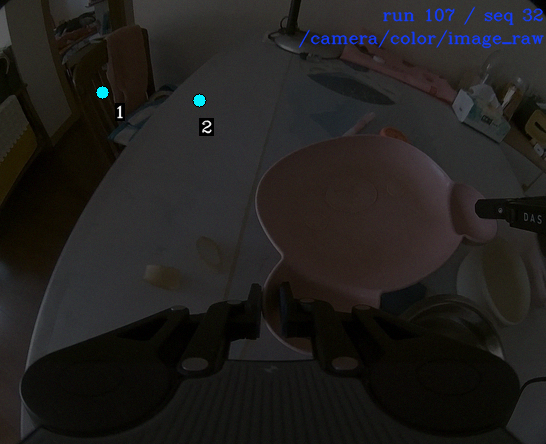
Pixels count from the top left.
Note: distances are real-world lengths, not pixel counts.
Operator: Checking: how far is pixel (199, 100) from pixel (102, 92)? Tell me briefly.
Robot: Around 52.7cm, point to point.
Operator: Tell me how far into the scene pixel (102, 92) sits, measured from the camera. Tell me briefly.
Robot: It's about 60.4cm away.
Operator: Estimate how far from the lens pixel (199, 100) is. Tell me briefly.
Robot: Approximately 37.5cm.
